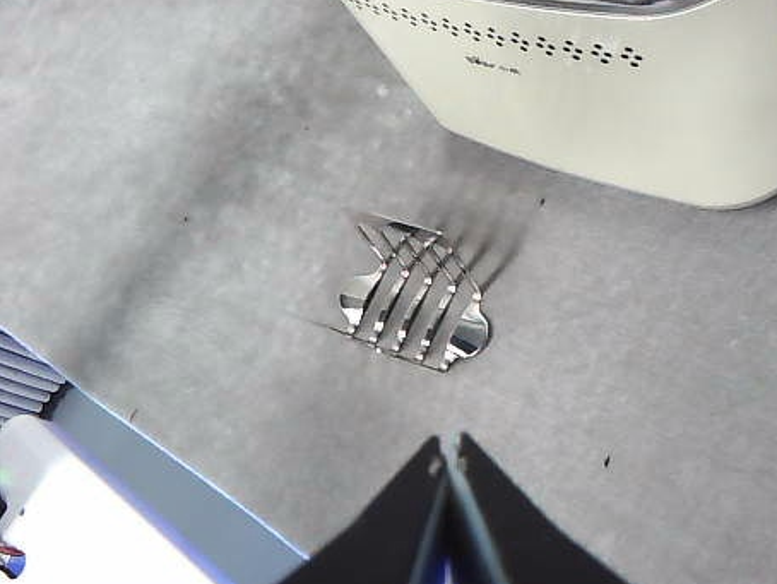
What's the spacing between the jaw tips and the toaster @ 670,52 (cm)? Tell me briefly. 23.1 centimeters from the fingertips.
